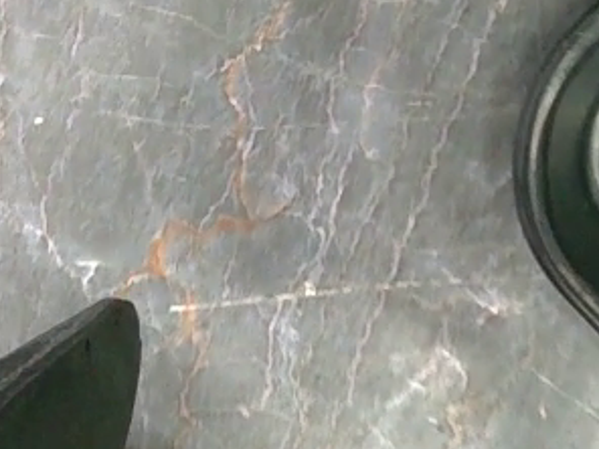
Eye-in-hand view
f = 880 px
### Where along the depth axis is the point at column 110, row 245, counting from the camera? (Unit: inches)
9

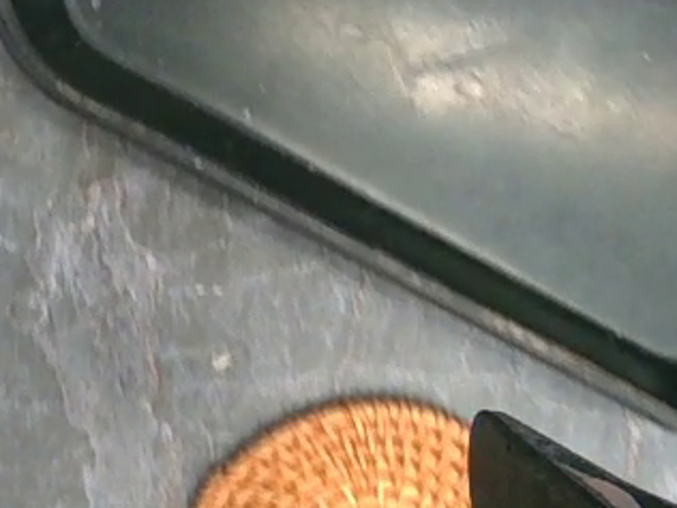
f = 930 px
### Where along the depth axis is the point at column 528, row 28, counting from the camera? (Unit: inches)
10

